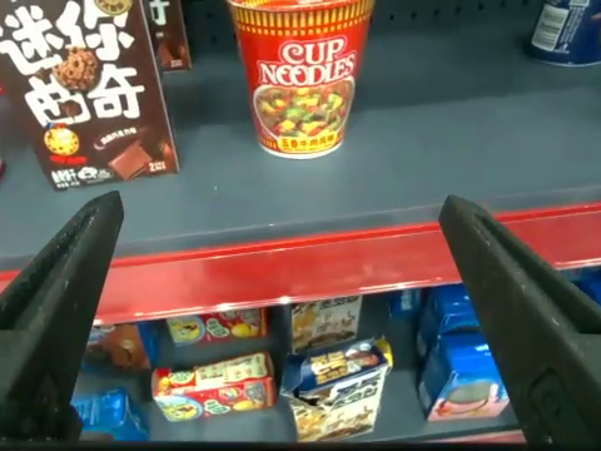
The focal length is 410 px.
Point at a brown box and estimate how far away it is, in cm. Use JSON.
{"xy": [82, 94], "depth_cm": 21.3}
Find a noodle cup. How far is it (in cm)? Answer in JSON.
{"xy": [302, 75], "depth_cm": 21.5}
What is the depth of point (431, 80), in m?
0.33
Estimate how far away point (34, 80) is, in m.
0.20
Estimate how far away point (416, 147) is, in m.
0.26
